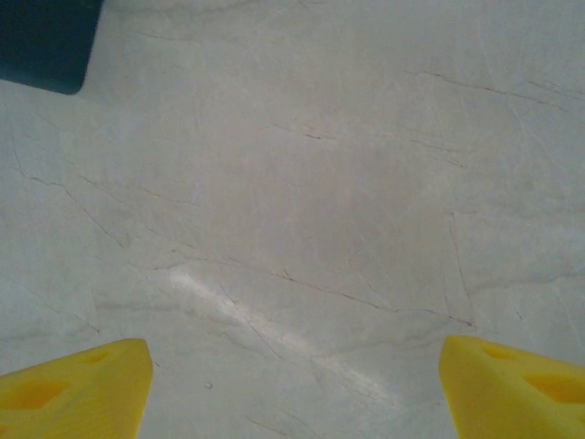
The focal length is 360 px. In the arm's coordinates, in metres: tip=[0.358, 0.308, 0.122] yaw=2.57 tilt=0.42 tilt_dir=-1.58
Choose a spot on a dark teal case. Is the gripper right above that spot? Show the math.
Dark teal case: at (47, 36)
Spot straight below the gripper: (338, 264)
Offset right in the image ≈ -0.161 m
Offset up in the image ≈ 0.131 m
Image right, in the arm's axes = (cos(yaw), sin(yaw)) = (cos(2.57), sin(2.57)) = (-0.841, 0.541)
Image up, in the arm's axes = (-sin(yaw), cos(yaw)) = (-0.541, -0.841)
Move = offset right * image right + offset up * image up = -0.161 * (-0.841, 0.541) + 0.131 * (-0.541, -0.841) = (0.065, -0.197) m
New position = tip + move = (0.358, 0.308) + (0.065, -0.197) = (0.423, 0.111) m
Length of the move = sqrt(0.065^2 + (-0.197)^2) = 0.207 m
Lined up (within 0.02 m)? 0.207 >= 0.02, so no
